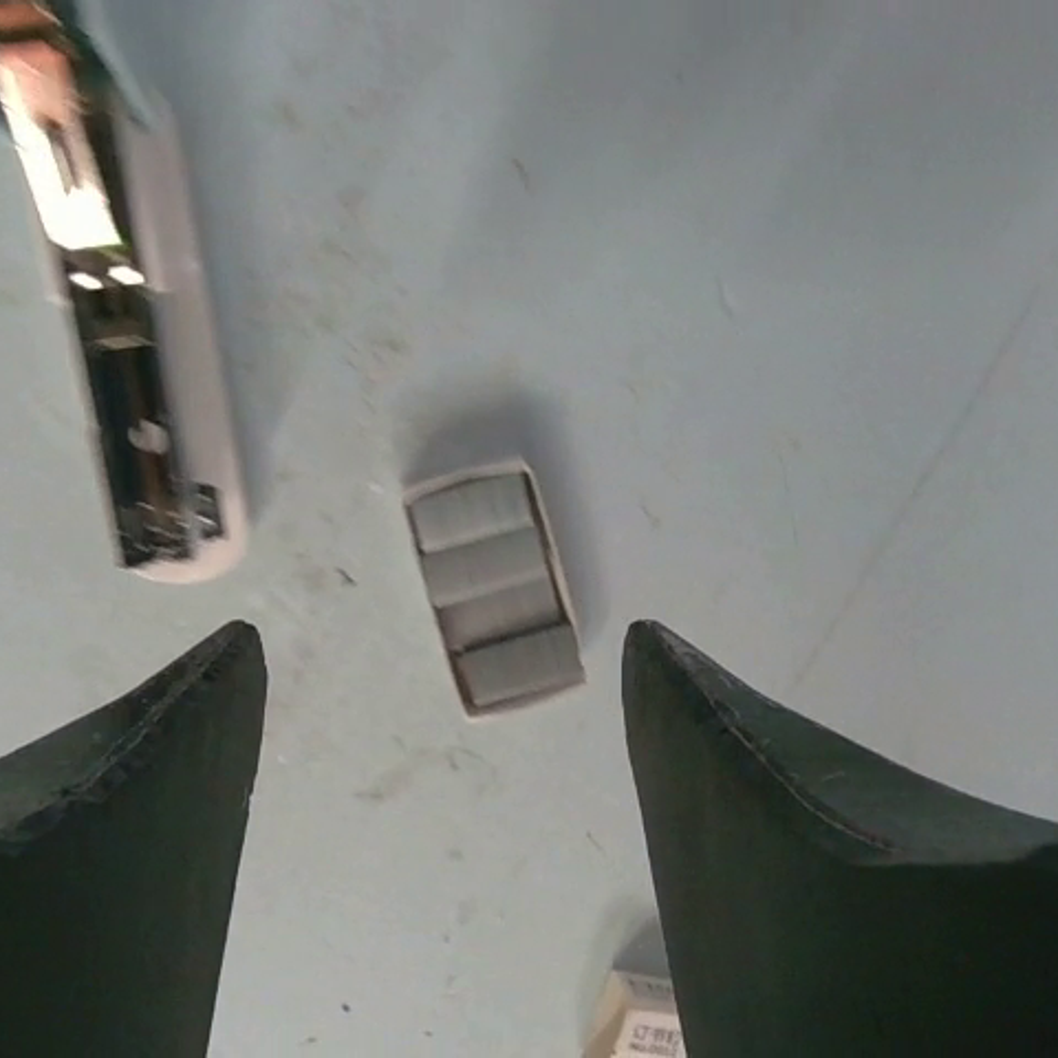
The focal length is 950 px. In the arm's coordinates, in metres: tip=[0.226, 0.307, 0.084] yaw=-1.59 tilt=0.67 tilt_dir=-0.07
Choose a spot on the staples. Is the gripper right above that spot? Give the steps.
Staples: at (492, 585)
Where the gripper would land: (431, 538)
Offset right in the image ≈ 0.014 m
Offset up in the image ≈ -0.012 m
Image right, in the arm's axes = (cos(yaw), sin(yaw)) = (cos(-1.59), sin(-1.59)) = (-0.019, -1.000)
Image up, in the arm's axes = (-sin(yaw), cos(yaw)) = (1.000, -0.019)
Move = offset right * image right + offset up * image up = 0.014 * (-0.019, -1.000) + (-0.012) * (1.000, -0.019) = (-0.012, -0.014) m
Goal = tip + move = (0.226, 0.307) + (-0.012, -0.014) = (0.214, 0.293) m
Length of the move = sqrt((-0.012)^2 + (-0.014)^2) = 0.018 m
Lined up (within 0.02 m)? 0.018 < 0.02, so yes
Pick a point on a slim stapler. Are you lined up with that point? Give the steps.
Slim stapler: at (139, 397)
Where the gripper would land: (431, 538)
Offset right in the image ≈ -0.058 m
Offset up in the image ≈ 0.036 m
Image right, in the arm's axes = (cos(yaw), sin(yaw)) = (cos(-1.59), sin(-1.59)) = (-0.019, -1.000)
Image up, in the arm's axes = (-sin(yaw), cos(yaw)) = (1.000, -0.019)
Move = offset right * image right + offset up * image up = -0.058 * (-0.019, -1.000) + 0.036 * (1.000, -0.019) = (0.037, 0.057) m
Goal = tip + move = (0.226, 0.307) + (0.037, 0.057) = (0.263, 0.364) m
Length of the move = sqrt(0.037^2 + 0.057^2) = 0.068 m
Lined up (within 0.02 m)? 0.068 >= 0.02, so no
